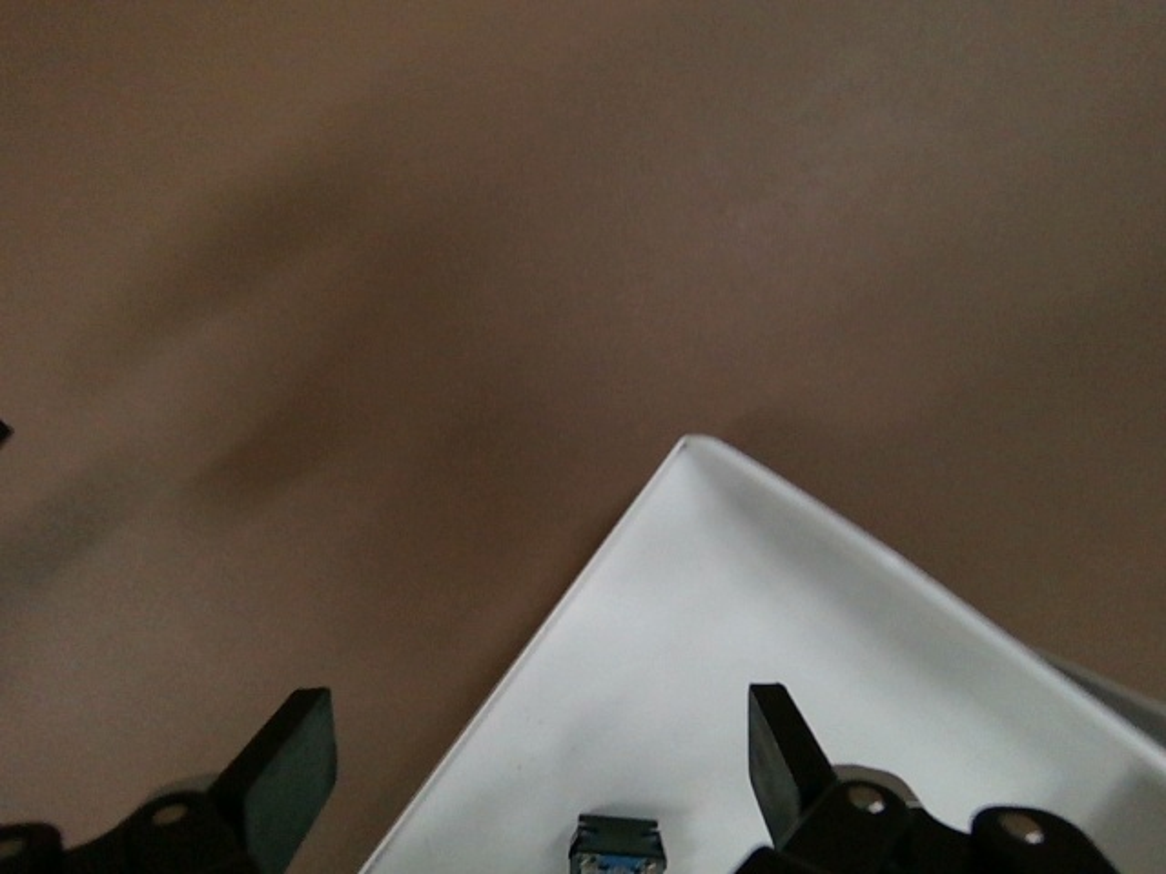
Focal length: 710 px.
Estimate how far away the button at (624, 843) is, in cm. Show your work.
Real span ≈ 3.6 cm
Edge pixels: (571, 843), (662, 843)
Span in the image = 662 - 571 = 91 px
Distance = focal length * real span / span in the image = 710 * 3.6 / 91 = 28.1 cm
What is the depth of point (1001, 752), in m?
0.284
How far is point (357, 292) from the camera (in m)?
0.358
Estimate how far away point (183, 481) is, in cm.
35.8
